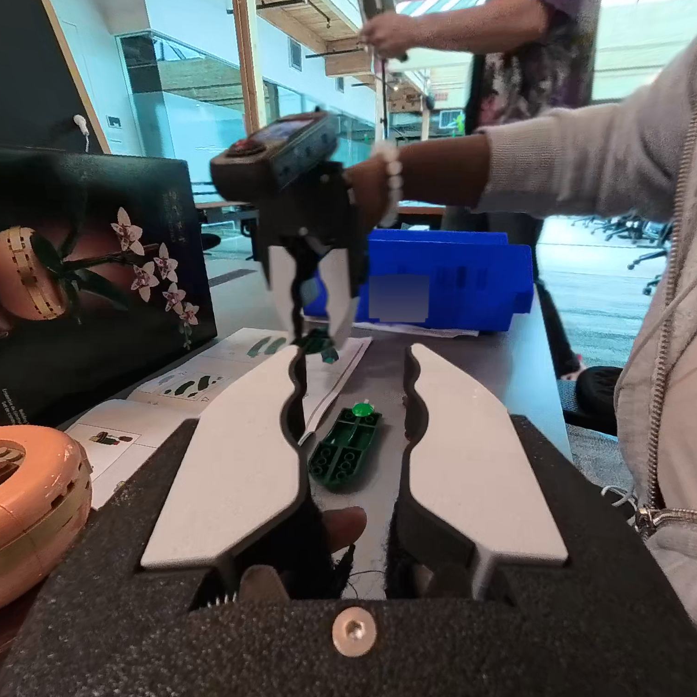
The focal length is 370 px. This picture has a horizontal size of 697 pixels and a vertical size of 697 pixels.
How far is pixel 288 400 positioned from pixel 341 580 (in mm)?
117

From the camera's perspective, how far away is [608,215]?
35.1cm

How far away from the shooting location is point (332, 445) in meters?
0.24

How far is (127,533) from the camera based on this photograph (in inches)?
2.57

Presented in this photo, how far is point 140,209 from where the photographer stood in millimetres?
341

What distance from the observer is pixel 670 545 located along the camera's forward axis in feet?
0.56

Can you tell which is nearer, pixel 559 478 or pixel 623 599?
pixel 623 599

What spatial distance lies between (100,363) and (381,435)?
244 millimetres

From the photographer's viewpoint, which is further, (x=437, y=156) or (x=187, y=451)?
(x=437, y=156)

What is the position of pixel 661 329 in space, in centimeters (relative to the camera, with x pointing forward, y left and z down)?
(21.9, -18.6, -1.0)

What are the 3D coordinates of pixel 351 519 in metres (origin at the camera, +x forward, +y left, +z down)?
(0.189, -0.001, 0.091)

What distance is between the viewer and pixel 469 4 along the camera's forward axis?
17.041 feet

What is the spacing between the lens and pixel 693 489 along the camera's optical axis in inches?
6.77

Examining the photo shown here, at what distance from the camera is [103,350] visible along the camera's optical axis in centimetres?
31.9

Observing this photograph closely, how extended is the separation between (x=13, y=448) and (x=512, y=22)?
1069 mm

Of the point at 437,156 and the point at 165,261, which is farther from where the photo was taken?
the point at 165,261

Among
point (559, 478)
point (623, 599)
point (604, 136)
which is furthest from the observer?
point (604, 136)

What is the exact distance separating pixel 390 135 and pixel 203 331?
5.43 metres

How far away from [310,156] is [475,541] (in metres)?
0.25

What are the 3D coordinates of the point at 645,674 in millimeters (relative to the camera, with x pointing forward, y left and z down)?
(45, -39, 43)

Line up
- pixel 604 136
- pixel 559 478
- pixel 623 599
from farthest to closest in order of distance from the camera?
pixel 604 136 > pixel 559 478 > pixel 623 599

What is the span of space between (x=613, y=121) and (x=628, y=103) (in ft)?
0.05

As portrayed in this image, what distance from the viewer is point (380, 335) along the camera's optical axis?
464mm
